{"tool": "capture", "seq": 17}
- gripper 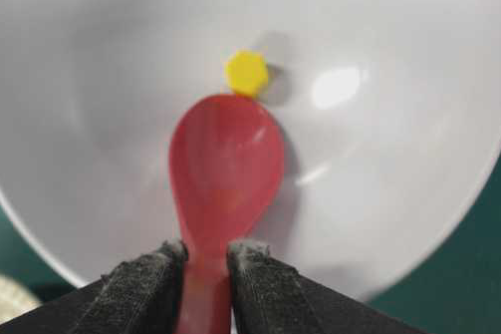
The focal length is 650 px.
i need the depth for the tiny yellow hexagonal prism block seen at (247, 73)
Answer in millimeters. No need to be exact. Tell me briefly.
210 mm or so.
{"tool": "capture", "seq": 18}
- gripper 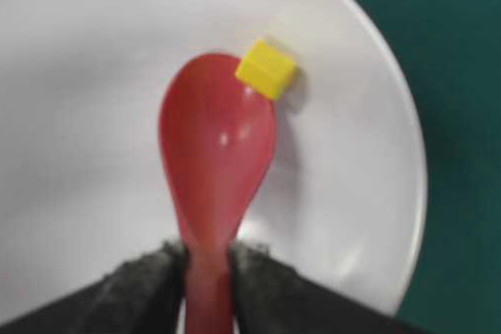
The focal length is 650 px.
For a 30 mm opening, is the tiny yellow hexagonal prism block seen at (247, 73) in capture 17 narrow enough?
Yes
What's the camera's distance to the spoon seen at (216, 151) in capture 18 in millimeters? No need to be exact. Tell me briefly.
185 mm from the camera.
